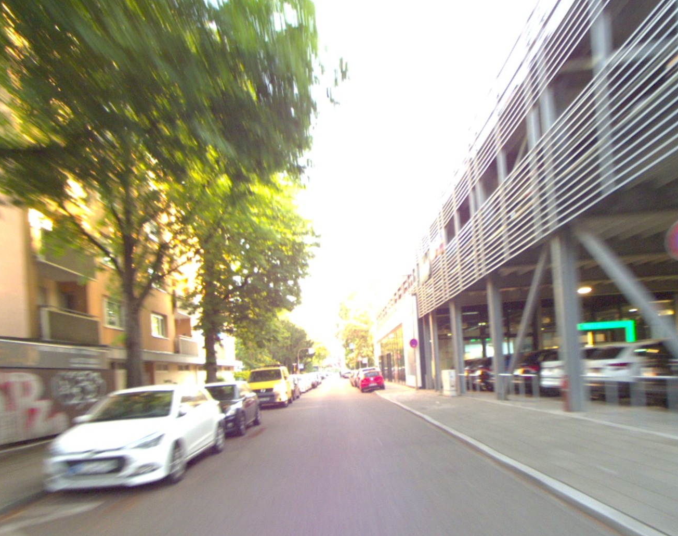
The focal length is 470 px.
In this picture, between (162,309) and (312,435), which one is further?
(162,309)

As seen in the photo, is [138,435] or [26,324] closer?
[138,435]

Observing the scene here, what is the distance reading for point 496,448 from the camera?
8058mm

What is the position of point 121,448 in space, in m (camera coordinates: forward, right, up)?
(6.01, -2.96, -2.42)

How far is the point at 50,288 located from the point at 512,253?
1691cm

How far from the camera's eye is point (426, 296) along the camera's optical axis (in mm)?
26519

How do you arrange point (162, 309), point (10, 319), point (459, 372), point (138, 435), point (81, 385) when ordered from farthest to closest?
1. point (162, 309)
2. point (459, 372)
3. point (10, 319)
4. point (81, 385)
5. point (138, 435)

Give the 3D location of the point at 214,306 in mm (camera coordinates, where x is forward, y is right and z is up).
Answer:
(23244, -6101, -1990)

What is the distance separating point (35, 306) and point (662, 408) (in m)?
18.1

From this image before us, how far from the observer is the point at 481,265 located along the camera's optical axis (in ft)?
55.8

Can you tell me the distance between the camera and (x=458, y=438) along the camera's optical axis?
31.4ft

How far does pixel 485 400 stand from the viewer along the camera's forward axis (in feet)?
55.6

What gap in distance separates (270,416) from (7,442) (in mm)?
9618

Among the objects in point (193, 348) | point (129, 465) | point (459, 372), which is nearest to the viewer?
point (129, 465)

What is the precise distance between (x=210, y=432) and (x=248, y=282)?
1788 cm

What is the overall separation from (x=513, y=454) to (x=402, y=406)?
1110cm

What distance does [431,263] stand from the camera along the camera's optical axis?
24761 mm

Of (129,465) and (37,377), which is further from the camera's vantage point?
(37,377)

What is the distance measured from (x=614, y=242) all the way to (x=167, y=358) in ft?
69.3

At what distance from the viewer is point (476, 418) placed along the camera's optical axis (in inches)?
484

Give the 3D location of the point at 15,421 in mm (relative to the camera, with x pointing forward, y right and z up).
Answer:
(9593, -6953, -3257)

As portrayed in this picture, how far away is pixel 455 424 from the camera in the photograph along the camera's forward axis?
11.6m

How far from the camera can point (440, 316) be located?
31887 millimetres
